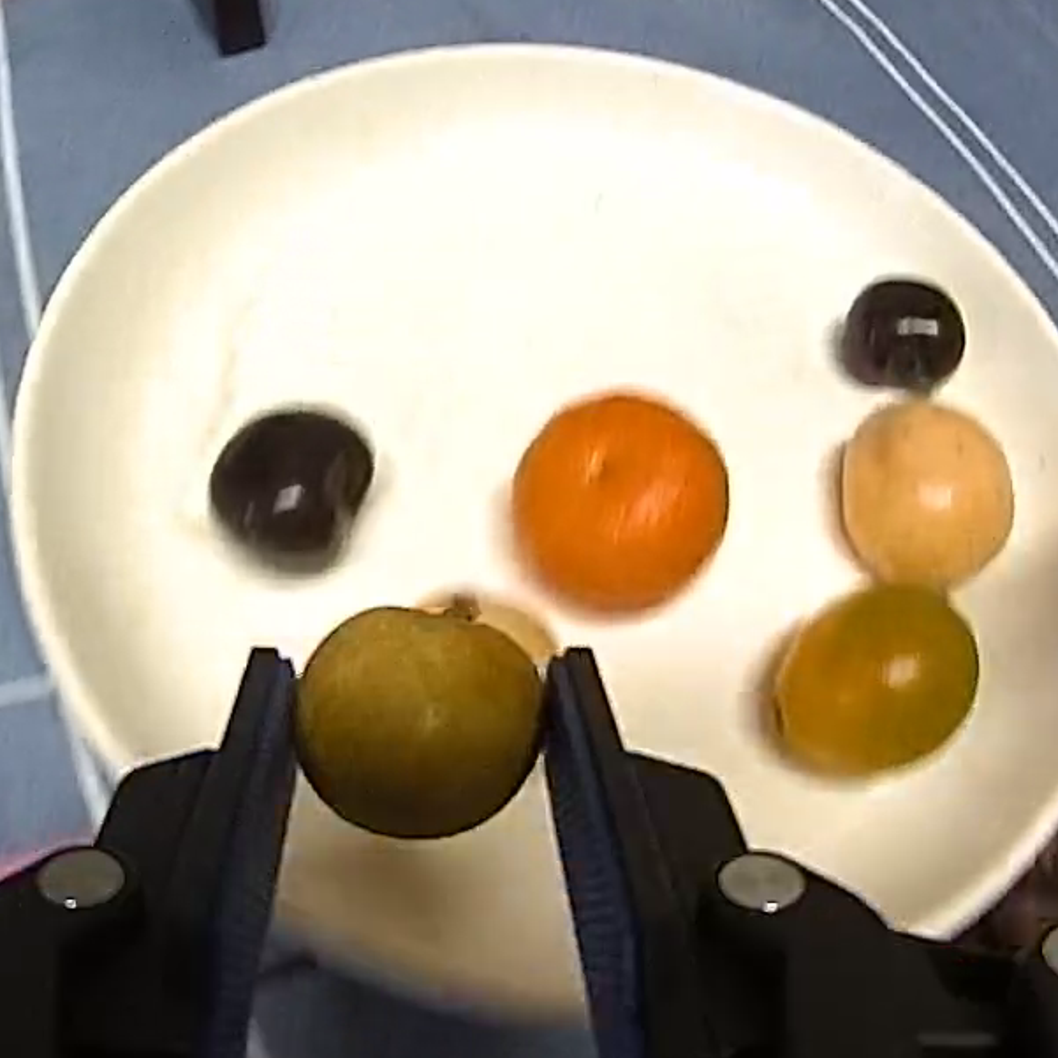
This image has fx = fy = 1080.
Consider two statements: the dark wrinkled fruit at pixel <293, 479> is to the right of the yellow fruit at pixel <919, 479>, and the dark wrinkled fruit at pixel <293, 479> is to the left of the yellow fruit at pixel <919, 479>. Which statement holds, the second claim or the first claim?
the second claim
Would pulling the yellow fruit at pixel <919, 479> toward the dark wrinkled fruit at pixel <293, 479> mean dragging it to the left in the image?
yes
